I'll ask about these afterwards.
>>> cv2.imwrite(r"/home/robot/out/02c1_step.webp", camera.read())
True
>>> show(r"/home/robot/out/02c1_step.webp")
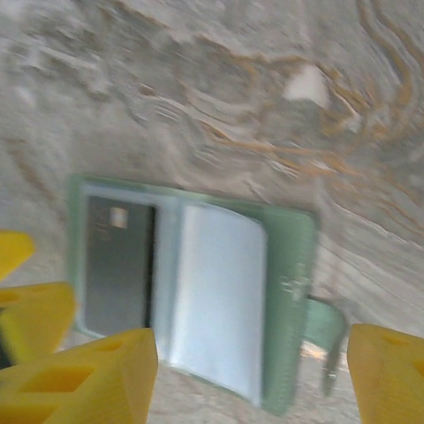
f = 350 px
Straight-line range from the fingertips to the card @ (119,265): 13.8 centimetres.
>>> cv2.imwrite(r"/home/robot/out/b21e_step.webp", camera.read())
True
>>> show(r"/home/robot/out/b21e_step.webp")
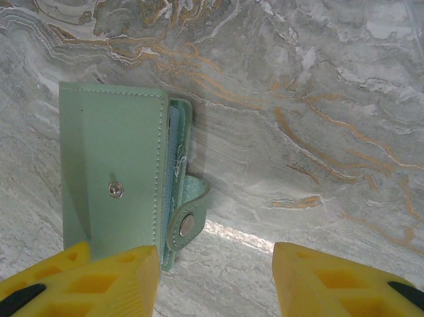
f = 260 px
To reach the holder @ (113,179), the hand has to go left.
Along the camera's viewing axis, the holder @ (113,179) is 13.2 centimetres out.
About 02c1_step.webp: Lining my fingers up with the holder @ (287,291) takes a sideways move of 1.8 centimetres right.
